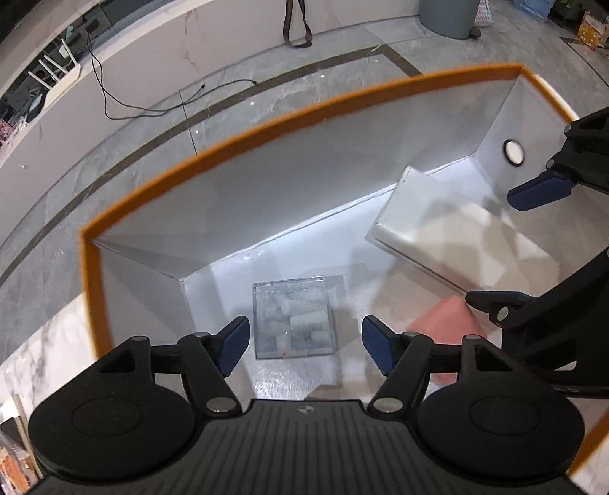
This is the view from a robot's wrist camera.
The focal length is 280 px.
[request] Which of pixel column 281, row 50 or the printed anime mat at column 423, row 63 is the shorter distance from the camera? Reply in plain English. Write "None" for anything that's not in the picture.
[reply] None
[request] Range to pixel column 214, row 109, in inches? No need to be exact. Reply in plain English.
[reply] Relative to the camera, pixel column 214, row 109 sits at a depth of 32 inches.
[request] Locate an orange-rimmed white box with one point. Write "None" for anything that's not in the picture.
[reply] column 266, row 129
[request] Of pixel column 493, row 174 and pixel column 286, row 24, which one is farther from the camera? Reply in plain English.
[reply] Of pixel column 286, row 24 and pixel column 493, row 174, the one with the larger depth is pixel column 286, row 24.
